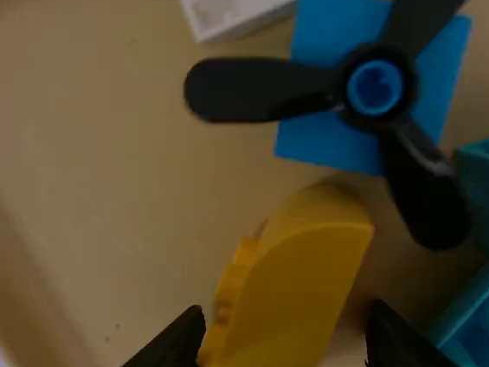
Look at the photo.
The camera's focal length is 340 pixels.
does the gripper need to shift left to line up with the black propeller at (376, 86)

nope

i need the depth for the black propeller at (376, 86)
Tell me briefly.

Roughly 6cm from the viewpoint.

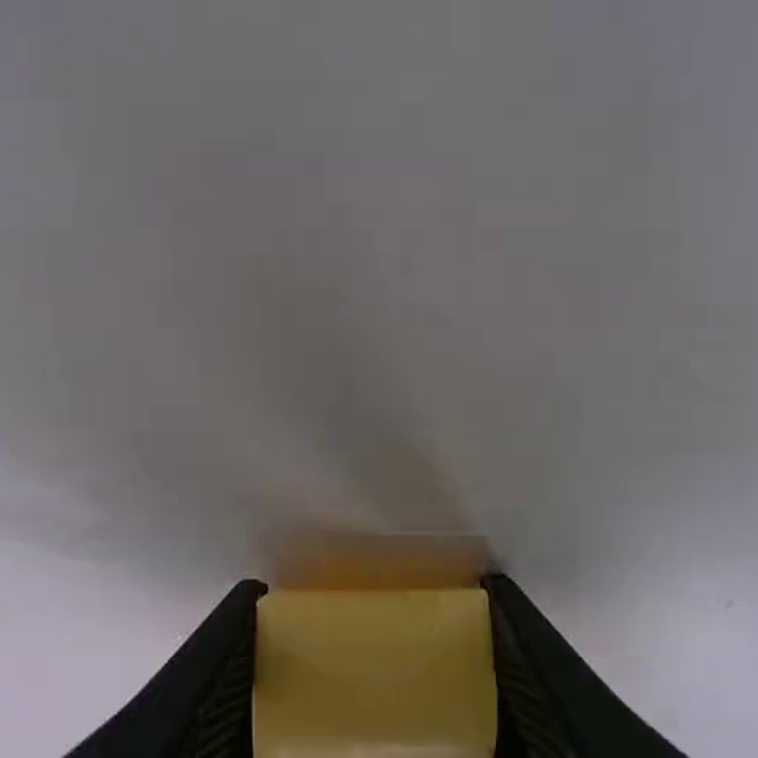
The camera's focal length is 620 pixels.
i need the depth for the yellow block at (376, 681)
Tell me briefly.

Roughly 8cm from the viewpoint.

